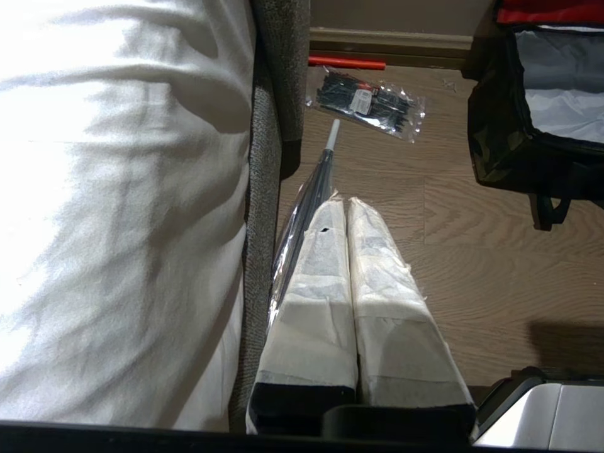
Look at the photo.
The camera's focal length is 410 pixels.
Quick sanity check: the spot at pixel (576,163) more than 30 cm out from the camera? yes
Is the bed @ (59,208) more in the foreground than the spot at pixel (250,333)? yes
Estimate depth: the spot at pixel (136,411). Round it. 19 cm
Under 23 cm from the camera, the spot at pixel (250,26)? no
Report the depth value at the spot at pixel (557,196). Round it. 74 cm
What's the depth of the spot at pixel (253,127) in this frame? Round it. 43 cm
